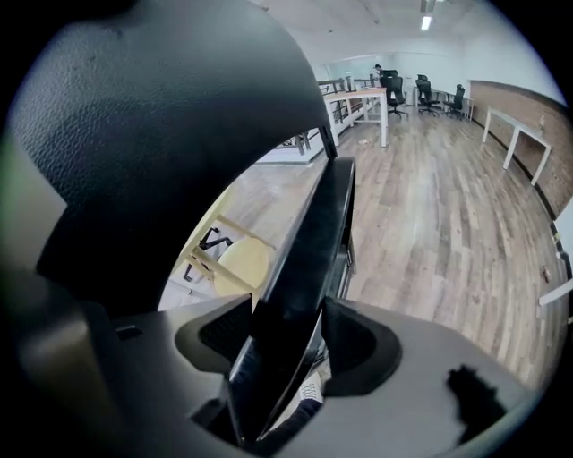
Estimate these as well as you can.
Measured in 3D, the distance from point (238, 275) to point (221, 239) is 0.7 m.
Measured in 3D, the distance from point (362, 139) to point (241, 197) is 2.0 m.
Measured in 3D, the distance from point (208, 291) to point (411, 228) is 1.7 m.
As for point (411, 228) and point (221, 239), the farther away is point (221, 239).
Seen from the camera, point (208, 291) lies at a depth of 1.0 m.
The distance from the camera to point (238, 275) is 0.7 m.
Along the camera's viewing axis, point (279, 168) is 1.9 m out.
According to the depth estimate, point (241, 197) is 1.7 m from the camera.
